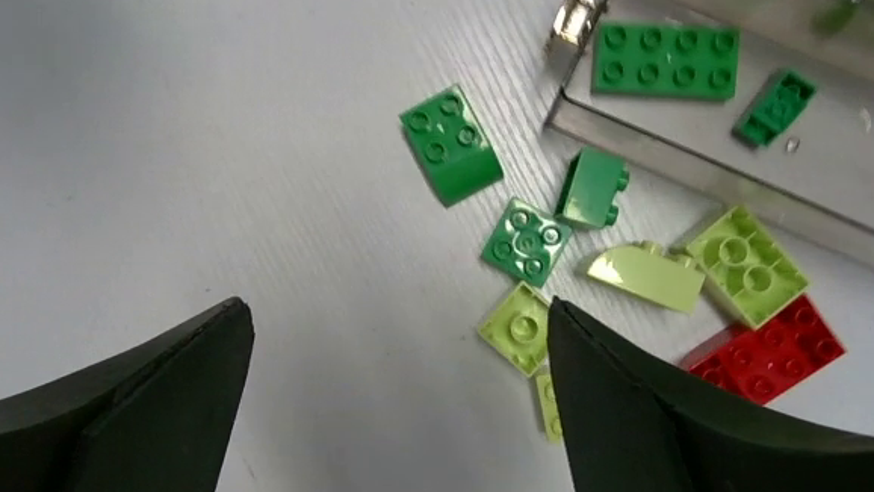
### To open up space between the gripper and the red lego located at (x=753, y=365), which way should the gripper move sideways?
left

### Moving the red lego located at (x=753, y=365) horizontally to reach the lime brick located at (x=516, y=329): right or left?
left

